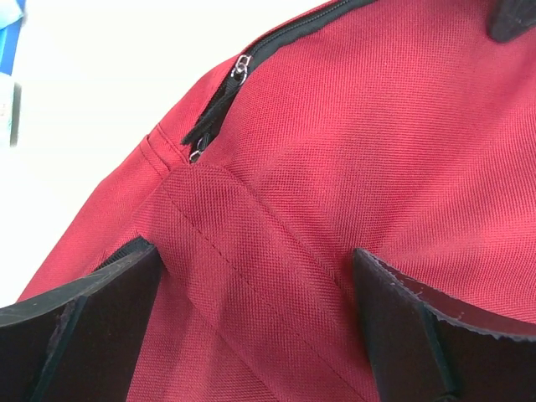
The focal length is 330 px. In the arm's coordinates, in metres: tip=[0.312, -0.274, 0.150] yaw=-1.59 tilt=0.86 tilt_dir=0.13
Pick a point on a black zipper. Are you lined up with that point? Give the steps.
Black zipper: pixel (219, 100)
Going straight down, the gripper lands at: (255, 257)
Gap right in the image ≈ -0.021 m
Gap up in the image ≈ 0.076 m
Image right, in the arm's axes = (cos(yaw), sin(yaw)) = (cos(-1.59), sin(-1.59)) = (-0.019, -1.000)
Image up, in the arm's axes = (-sin(yaw), cos(yaw)) = (1.000, -0.019)
Move = gap right · image right + gap up · image up = -0.021 · (-0.019, -1.000) + 0.076 · (1.000, -0.019) = (0.076, 0.020) m
Target = tip + move = (0.312, -0.274) + (0.076, 0.020) = (0.388, -0.254) m
Length of the move = √(0.076² + 0.020²) = 0.079 m
Lined up (within 0.02 m)? 0.079 ≥ 0.02, so no
